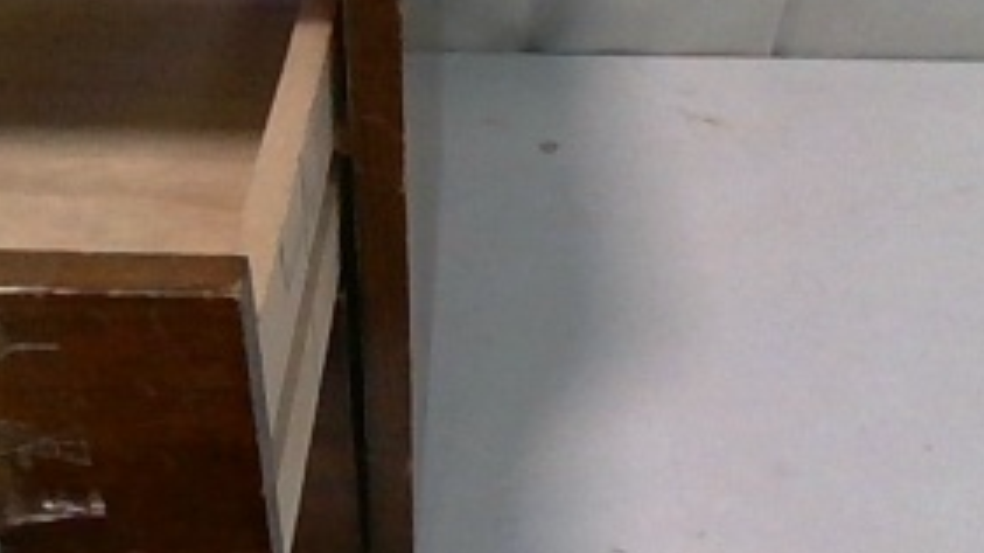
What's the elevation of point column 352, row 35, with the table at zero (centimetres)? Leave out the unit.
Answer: 18.1
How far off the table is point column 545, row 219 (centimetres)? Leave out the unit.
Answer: 0.0
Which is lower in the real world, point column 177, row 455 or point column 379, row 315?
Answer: point column 379, row 315
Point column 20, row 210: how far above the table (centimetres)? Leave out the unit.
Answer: 13.0
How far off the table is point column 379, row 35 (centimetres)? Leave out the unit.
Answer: 18.1
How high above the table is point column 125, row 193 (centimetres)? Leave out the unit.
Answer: 13.0
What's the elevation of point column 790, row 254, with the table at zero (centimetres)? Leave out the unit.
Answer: 0.0
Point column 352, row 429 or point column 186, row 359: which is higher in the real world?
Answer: point column 186, row 359
